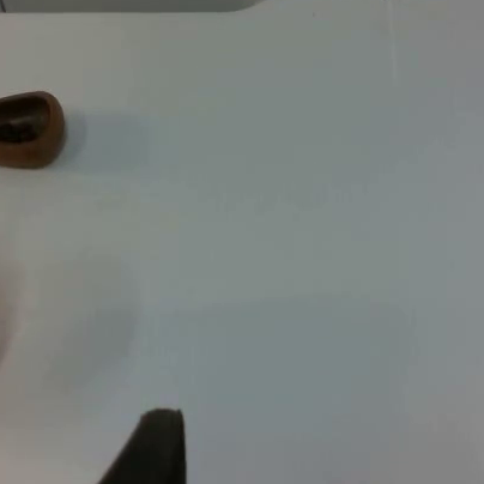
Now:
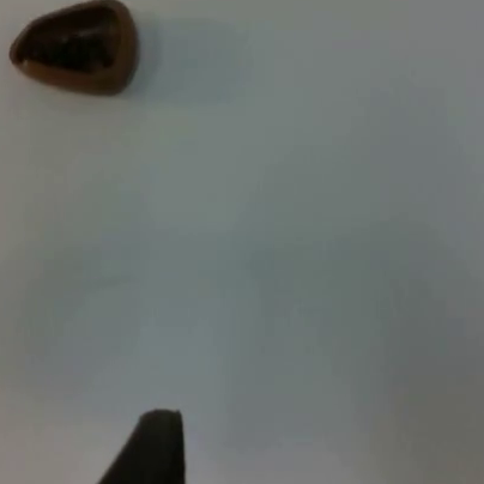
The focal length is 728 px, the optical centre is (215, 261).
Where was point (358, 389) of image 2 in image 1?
[277, 387]
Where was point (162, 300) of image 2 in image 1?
[84, 325]
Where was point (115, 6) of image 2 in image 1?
[46, 96]
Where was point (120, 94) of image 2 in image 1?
[47, 166]
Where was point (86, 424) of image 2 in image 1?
[3, 440]
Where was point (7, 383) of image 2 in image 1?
out of view
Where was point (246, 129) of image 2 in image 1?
[163, 189]
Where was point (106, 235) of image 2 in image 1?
[30, 275]
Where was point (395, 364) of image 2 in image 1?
[310, 363]
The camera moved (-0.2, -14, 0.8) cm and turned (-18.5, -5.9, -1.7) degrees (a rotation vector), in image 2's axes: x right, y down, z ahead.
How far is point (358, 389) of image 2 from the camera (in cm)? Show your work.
In image 1: (277, 387)
Lens distortion: small
Without the rotation = (277, 387) rotated by (18.5, 5.9, 1.7) degrees = (353, 153)
Disparity in y = 153 - 389 = -236 px
Pixels from centre = 153 - 261 = -108 px
Depth = (focal length × move down - pixels from centre × move ahead) / disparity = (728 × (-14) - (-108) × 0.8) / (-236) = (-10192 - (-86.4)) / (-236) = -10105.6 / (-236) = 42.8 cm
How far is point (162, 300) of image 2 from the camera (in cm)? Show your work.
In image 1: (84, 325)
Lens distortion: small
Without the rotation = (84, 325) rotated by (18.5, 5.9, 1.7) degrees = (160, 84)
Disparity in y = 84 - 300 = -216 px
Pixels from centre = 84 - 261 = -177 px
Depth = (focal length × move down - pixels from centre × move ahead) / disparity = (728 × (-14) - (-177) × 0.8) / (-216) = (-10192 - (-141.6)) / (-216) = -10050.4 / (-216) = 46.5 cm
